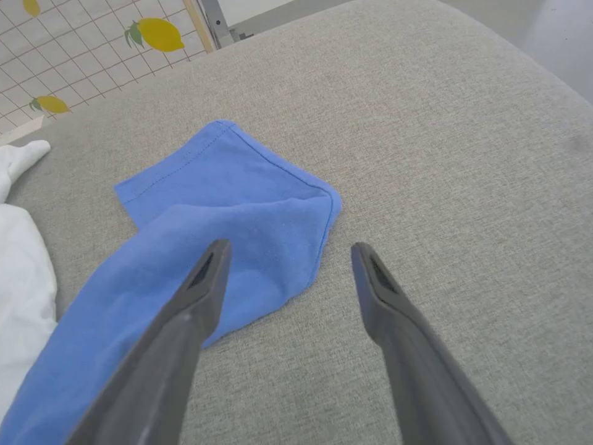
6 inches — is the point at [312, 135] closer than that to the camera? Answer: no
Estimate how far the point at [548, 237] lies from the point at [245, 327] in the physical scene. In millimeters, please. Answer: about 177 millimeters
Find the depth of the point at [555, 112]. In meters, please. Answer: about 0.223 meters
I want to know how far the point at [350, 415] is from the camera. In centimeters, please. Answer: about 14.0 centimeters
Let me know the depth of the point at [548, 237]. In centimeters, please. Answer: about 17.5 centimeters
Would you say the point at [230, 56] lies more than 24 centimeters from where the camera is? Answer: yes
